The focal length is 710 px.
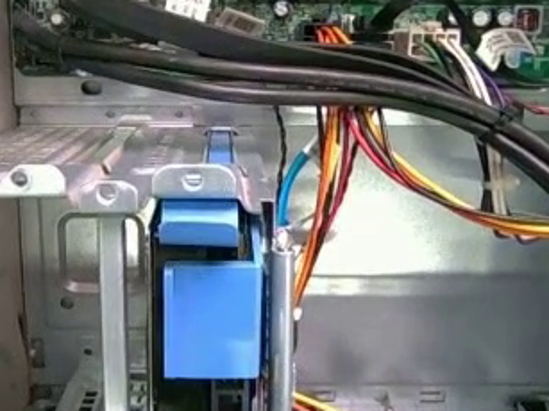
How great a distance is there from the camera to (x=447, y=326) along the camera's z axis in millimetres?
330

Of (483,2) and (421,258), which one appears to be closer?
(483,2)

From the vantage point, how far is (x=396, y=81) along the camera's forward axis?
22.4 cm

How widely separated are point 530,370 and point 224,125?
0.596ft

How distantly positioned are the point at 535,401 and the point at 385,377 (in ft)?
0.23

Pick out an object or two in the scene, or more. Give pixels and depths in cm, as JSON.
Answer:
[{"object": "metal drive cage", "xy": [68, 168], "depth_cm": 15.7}, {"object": "disk", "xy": [210, 311], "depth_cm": 15.3}]

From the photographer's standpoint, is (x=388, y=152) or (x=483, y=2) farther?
(x=483, y=2)

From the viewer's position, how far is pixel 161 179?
0.14m

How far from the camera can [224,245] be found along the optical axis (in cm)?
14.9

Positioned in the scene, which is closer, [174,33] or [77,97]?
[174,33]

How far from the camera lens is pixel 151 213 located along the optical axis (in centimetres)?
15.2

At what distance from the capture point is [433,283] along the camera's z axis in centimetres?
32.5

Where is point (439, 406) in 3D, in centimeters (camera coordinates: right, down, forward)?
(7.5, 9.2, 33.4)

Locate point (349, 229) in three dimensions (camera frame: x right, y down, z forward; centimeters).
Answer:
(3.2, 1.0, 31.7)

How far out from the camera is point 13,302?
288mm

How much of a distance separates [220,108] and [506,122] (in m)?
0.11

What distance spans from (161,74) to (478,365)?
0.688ft

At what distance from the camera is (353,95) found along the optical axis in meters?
0.22
